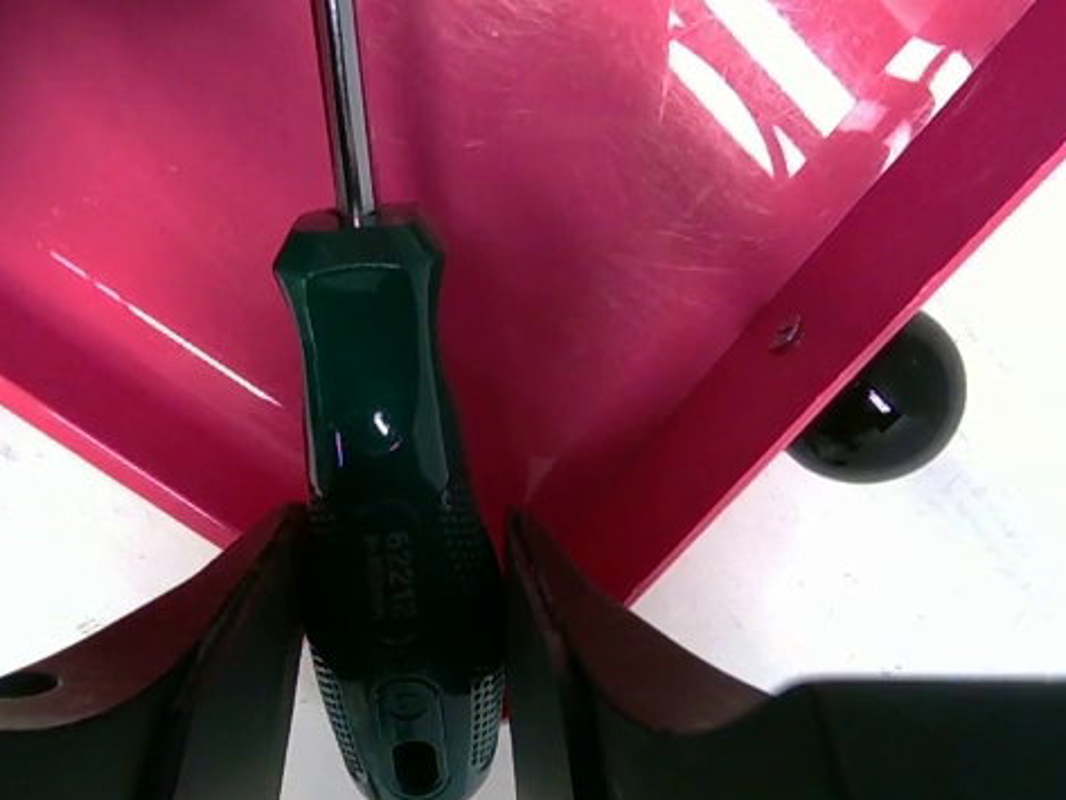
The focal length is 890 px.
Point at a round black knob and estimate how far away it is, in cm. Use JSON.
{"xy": [891, 420], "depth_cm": 14.5}
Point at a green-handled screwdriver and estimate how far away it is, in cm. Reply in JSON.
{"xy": [402, 573], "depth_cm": 12.6}
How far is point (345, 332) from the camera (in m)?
0.119
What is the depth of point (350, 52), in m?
0.116
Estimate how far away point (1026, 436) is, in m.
0.163
